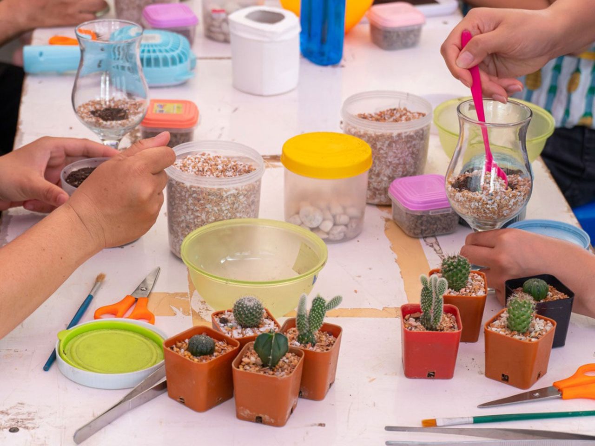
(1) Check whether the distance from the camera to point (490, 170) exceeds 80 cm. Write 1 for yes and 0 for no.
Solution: 1
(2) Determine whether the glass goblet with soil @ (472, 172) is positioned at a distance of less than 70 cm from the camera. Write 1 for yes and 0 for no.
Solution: 0
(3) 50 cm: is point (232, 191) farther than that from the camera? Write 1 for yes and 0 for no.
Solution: 1
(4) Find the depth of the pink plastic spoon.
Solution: Maybe 116.6 cm.
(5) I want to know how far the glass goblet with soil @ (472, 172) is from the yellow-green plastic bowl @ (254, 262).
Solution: About 24.6 cm, straight-line.
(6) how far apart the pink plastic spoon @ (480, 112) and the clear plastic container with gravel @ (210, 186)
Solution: About 29.6 cm apart.
